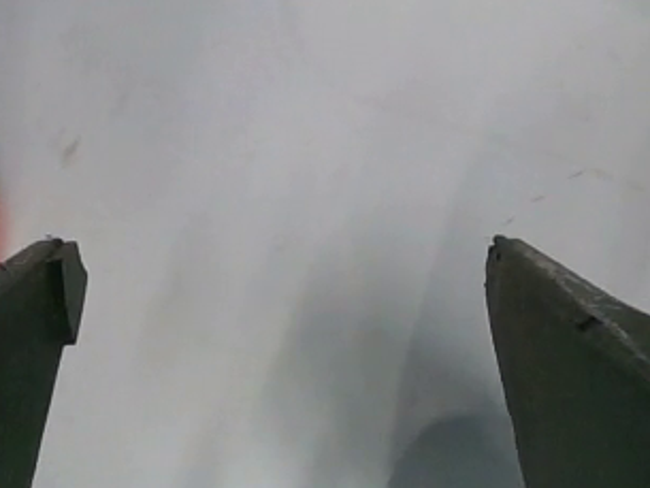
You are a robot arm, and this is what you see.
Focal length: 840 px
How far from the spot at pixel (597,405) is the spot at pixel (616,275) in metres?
Around 0.264 metres.
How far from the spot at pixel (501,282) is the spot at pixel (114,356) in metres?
Around 0.226 metres.
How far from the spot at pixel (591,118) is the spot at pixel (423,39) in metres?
Around 0.077 metres.
